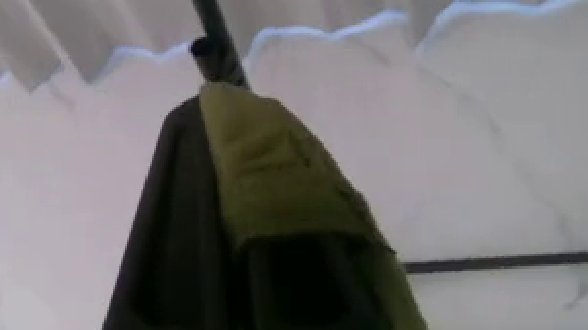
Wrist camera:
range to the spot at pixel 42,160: 1543 millimeters
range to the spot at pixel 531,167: 1329 millimeters
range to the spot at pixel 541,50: 1454 millimeters
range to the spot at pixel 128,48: 1661 millimeters
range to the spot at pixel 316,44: 1572 millimeters
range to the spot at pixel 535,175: 1320 millimeters
